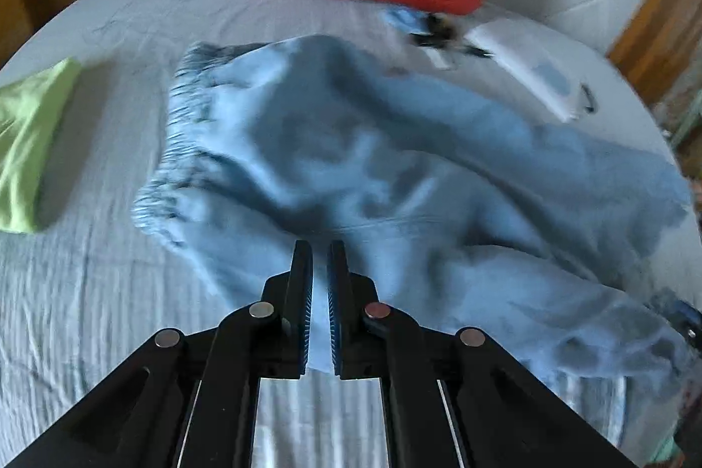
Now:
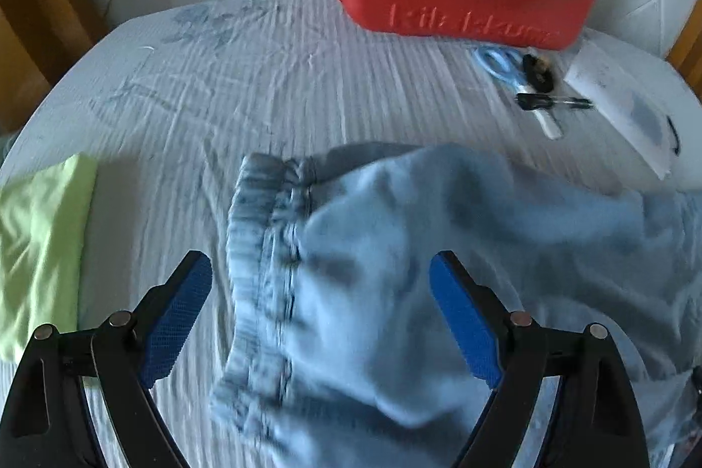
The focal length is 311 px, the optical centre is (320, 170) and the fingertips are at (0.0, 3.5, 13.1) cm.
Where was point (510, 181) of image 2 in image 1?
[383, 71]
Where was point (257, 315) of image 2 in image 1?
[183, 130]
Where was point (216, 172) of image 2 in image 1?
[170, 69]
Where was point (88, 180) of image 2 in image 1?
[73, 75]
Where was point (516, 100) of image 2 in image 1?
[409, 40]
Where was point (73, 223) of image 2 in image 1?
[56, 102]
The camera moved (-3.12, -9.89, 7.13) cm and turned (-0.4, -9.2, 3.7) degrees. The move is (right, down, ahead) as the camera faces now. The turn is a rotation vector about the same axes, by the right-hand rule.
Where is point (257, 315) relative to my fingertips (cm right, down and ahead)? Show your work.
In image 1: (183, 130)
Lens distortion: too large to triangulate
Estimated depth ≈ 14.4 cm
Right of the camera ≈ -3.2 cm
Down from the camera ≈ 7.4 cm
From the fingertips = (right, down, depth) - fingertips = (-3.2, 7.4, 14.4) - (0.0, 3.5, 13.1) = (-3.2, 3.9, 1.3) cm
Would the fingertips close on that exact spot? no
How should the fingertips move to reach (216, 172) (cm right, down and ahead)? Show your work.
In image 1: (170, 69)
Lens distortion: too large to triangulate
Estimated depth ≈ 22.9 cm
Right of the camera ≈ -7.9 cm
Down from the camera ≈ 0.1 cm
From the fingertips = (right, down, depth) - fingertips = (-7.9, 0.1, 22.9) - (0.0, 3.5, 13.1) = (-7.9, -3.4, 9.8) cm
Would the fingertips close on that exact spot? no
